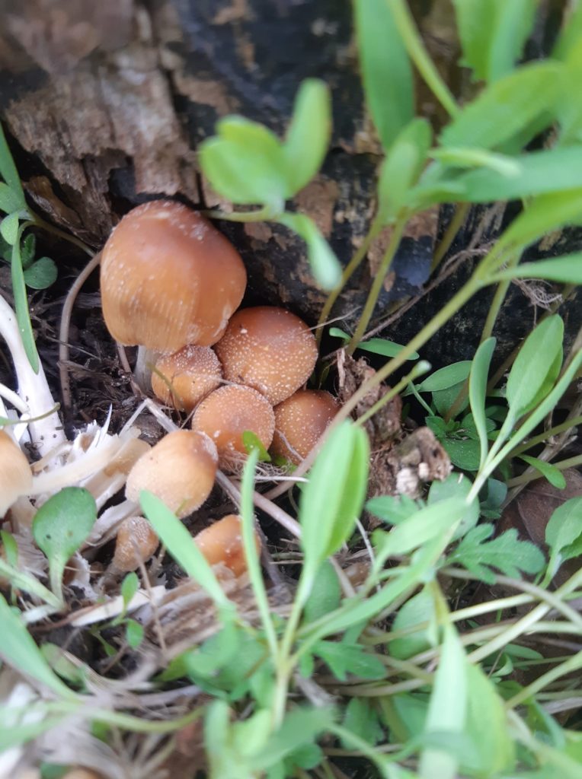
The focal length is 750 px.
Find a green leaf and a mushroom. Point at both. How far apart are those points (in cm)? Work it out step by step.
Green leaf: pixel (334, 494), depth ~ 9.4 cm
Mushroom: pixel (167, 280), depth ~ 12.4 cm
Difference in the image plane ~ 4.1 cm
Depth difference = 12.4 - 9.4 = 3.0 cm
Distance = sqrt(difference in the image plane**2 + depth difference**2) = sqrt(4.1**2 + 3.0**2) = 5.1 cm
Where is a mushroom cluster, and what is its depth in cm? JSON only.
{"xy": [206, 354], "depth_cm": 14.1}
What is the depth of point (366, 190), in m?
0.119
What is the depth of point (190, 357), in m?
0.140
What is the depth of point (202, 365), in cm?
14.0
